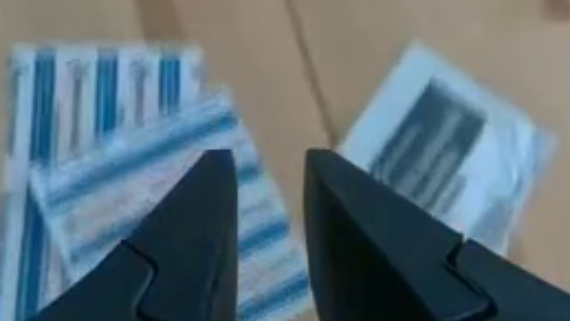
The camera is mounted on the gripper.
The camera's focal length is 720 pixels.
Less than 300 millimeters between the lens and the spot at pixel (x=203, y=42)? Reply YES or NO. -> YES
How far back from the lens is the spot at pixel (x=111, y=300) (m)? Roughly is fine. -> The spot at pixel (x=111, y=300) has a depth from the camera of 0.06 meters.
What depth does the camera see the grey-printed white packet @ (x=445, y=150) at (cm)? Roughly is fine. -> The range from the camera to the grey-printed white packet @ (x=445, y=150) is 21 centimeters.
